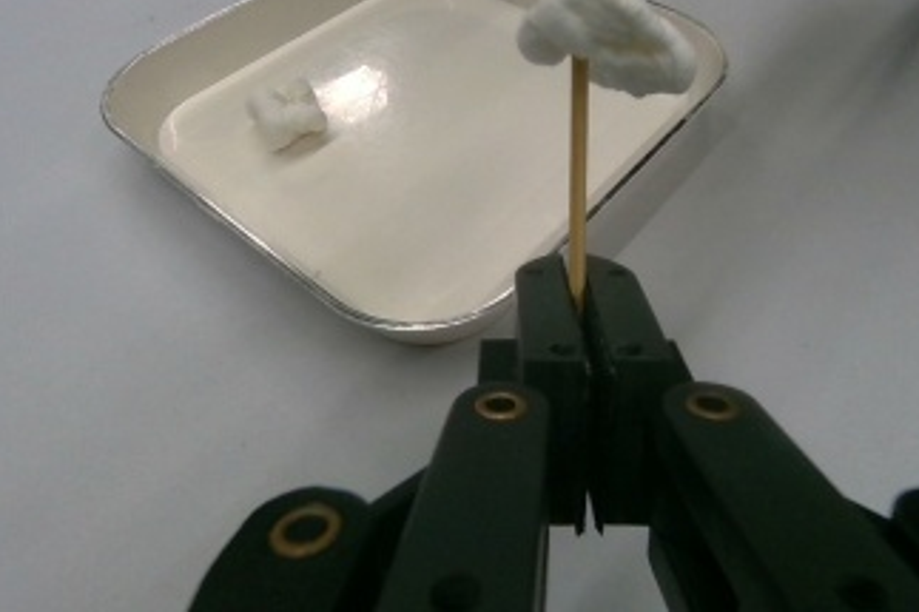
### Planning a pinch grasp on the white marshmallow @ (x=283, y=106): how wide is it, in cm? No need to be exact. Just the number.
2

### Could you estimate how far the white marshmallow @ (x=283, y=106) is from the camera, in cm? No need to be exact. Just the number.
18

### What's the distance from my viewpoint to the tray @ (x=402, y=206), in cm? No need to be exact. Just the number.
18

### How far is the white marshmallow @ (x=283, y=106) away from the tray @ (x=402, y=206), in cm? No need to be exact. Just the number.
5

